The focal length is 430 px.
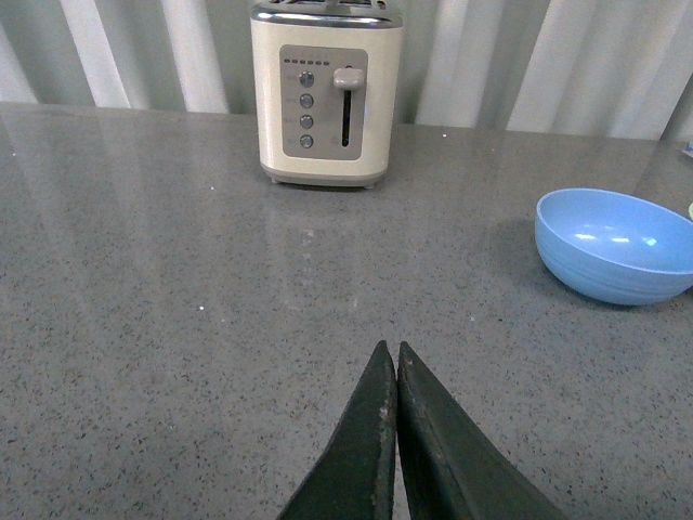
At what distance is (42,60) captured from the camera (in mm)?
705

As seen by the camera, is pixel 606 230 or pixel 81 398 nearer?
pixel 81 398

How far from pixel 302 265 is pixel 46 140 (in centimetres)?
48.8

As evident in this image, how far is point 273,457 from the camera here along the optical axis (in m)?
0.230

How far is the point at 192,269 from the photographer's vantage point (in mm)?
369

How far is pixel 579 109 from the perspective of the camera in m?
0.711

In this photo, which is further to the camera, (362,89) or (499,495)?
(362,89)

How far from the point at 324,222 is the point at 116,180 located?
266mm

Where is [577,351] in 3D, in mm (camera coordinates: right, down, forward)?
(165, 61, 305)

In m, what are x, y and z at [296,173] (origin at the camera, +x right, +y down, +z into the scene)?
(-0.055, -0.102, 0.480)

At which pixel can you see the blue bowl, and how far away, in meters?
[616,244], 0.393 meters

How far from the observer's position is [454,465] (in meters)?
0.064

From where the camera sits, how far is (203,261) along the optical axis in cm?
37.9

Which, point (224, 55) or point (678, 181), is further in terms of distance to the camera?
point (224, 55)

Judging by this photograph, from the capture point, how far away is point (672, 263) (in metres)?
0.352

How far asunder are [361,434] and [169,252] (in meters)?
0.360

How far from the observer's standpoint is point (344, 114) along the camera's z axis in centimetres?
43.5

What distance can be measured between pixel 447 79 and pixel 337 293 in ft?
1.585
